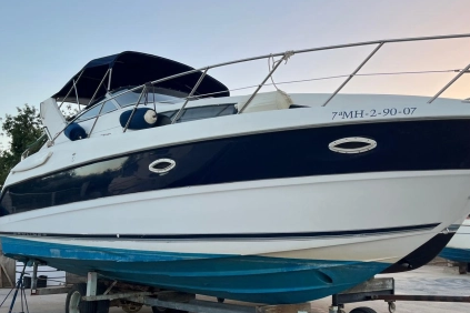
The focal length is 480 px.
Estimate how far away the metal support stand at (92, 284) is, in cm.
596.9
